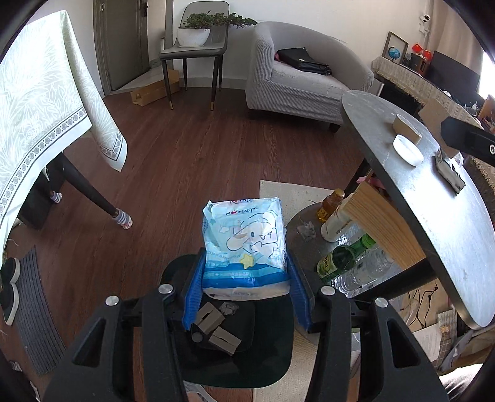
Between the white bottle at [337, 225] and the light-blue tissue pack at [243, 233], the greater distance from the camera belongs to the white bottle.
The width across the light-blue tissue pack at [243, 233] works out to 4.7 centimetres.
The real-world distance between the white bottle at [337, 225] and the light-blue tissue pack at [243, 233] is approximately 41.6 centimetres.
